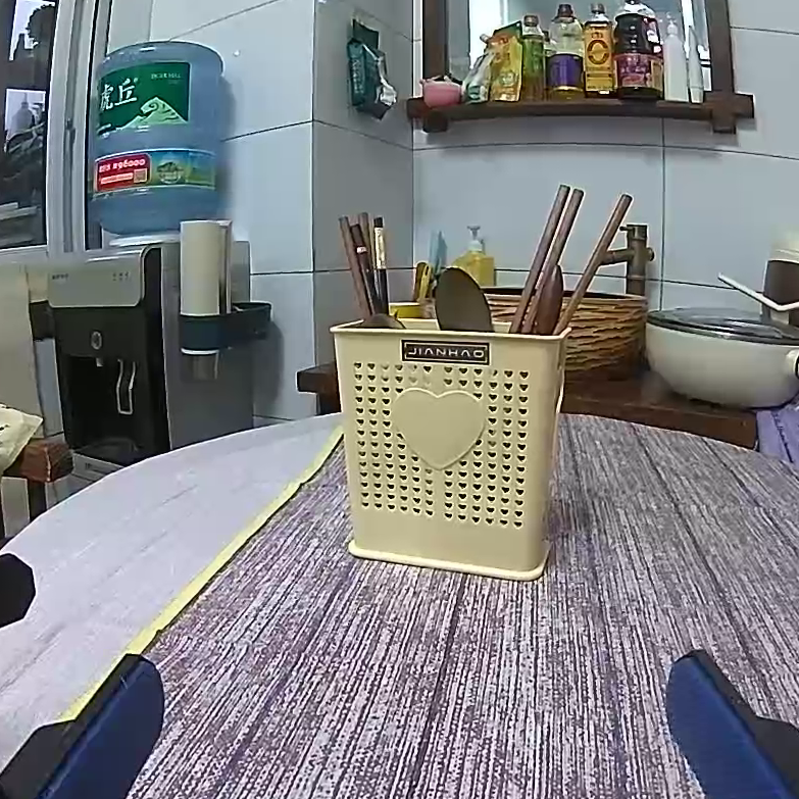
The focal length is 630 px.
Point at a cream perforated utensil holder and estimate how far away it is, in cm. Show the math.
Pixel: (451, 453)
Endpoints: (344, 437), (555, 457)
Size in the image = sqrt((555 - 344)^2 + (457 - 437)^2) = 212 px
True size ≈ 13.3 cm
Distance from the camera = focal length * true size / size in the image = 630 * 13.3 / 212 = 39.5 cm
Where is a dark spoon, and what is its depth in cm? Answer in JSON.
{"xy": [462, 298], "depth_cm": 40.5}
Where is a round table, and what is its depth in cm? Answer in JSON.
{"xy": [515, 785], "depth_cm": 22.8}
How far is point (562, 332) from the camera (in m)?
0.382
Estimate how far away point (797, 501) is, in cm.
50.4
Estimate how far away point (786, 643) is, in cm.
30.4
